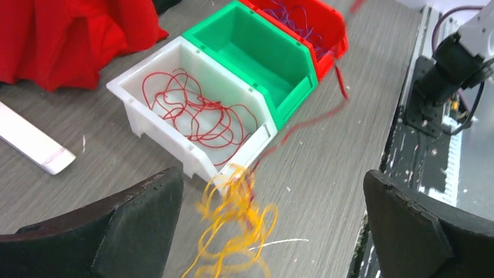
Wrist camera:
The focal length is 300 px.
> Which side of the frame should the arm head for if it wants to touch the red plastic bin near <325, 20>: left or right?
right
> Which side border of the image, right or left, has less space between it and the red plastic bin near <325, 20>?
right
